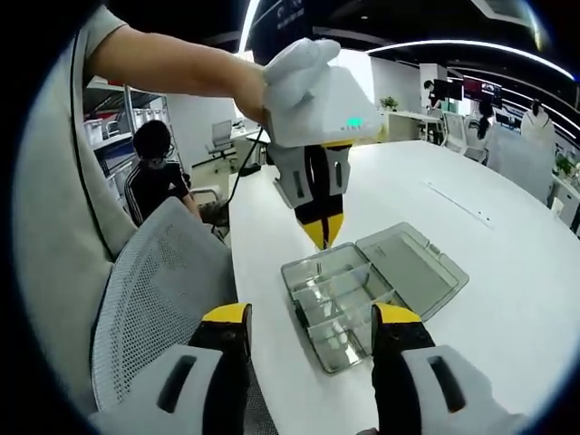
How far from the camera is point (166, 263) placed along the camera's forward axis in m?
0.22

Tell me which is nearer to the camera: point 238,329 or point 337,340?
point 238,329

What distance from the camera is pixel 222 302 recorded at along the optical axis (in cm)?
28.3

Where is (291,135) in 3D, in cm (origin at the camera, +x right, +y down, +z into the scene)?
(-0.8, -5.4, 11.2)

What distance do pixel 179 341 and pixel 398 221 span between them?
45.0cm

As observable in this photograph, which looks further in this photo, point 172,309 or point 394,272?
point 394,272

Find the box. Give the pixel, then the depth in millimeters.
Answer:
(340, 298), 259 millimeters

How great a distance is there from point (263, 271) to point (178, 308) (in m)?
0.16

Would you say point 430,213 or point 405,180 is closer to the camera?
point 430,213

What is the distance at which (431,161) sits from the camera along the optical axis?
69.5 cm

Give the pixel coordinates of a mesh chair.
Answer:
(159, 289)

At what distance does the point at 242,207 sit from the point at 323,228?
1.209 feet

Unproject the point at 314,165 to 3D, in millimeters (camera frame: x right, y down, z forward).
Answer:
(11, -57, 189)

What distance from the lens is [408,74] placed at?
3875 millimetres

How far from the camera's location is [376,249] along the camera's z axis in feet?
0.95

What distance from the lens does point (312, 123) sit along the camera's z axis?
0.319 feet

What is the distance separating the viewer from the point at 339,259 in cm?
29.5

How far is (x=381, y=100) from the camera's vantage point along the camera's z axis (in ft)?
11.94

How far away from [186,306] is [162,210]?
0.512ft
